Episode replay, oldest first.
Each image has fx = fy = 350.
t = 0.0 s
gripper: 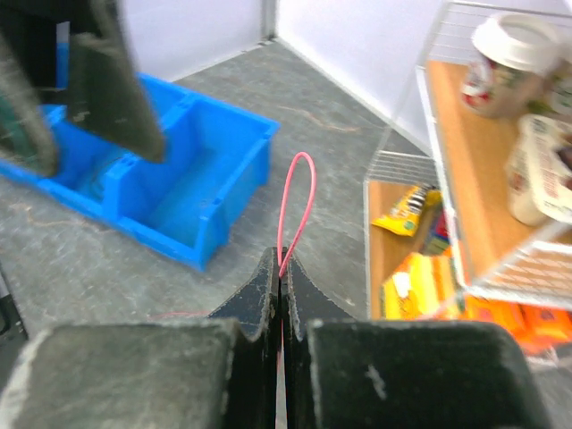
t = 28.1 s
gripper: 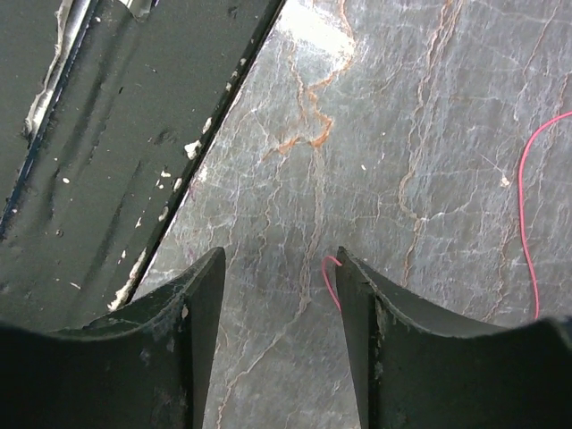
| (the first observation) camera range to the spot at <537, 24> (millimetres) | 315 |
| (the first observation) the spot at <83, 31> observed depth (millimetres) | 170 |
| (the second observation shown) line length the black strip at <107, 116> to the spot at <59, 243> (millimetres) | 62 |
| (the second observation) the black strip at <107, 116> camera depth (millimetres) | 144 |
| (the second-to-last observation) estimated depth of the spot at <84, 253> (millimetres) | 522 |
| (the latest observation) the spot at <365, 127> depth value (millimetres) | 151 |
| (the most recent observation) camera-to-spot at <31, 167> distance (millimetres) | 147 |
